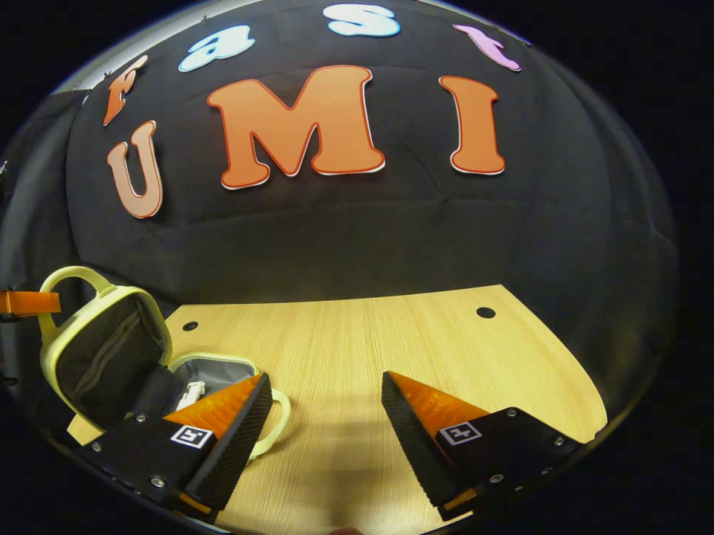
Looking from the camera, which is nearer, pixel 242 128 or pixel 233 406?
pixel 233 406

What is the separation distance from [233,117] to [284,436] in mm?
675

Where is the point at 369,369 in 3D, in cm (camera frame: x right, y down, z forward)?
(2.8, 21.4, 40.8)

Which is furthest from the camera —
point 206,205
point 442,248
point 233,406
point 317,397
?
point 442,248

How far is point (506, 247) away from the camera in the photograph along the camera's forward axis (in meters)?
0.56

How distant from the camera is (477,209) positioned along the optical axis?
1.652ft

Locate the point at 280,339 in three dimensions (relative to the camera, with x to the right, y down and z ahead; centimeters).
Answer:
(-16.8, 18.6, 49.4)

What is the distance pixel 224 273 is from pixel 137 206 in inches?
13.64

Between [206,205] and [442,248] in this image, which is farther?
[442,248]

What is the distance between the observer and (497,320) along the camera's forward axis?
50.7 centimetres

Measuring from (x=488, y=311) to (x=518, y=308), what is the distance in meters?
0.10

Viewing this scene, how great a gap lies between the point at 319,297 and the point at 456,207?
42.8 centimetres

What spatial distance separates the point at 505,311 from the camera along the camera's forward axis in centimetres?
53.6

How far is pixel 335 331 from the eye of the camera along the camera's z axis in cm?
52.4

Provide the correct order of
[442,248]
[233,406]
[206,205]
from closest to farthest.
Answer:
[233,406] → [206,205] → [442,248]

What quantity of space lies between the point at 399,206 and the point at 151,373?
2.051ft

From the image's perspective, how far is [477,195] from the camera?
1.593 feet

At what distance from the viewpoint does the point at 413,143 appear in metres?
0.42

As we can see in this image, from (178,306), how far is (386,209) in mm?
700

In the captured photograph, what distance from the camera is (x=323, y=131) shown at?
0.39 m

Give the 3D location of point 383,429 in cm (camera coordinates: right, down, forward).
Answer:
(5.1, 27.5, 28.0)

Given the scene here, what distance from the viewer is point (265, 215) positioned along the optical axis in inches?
19.07

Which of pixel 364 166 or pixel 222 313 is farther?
pixel 222 313
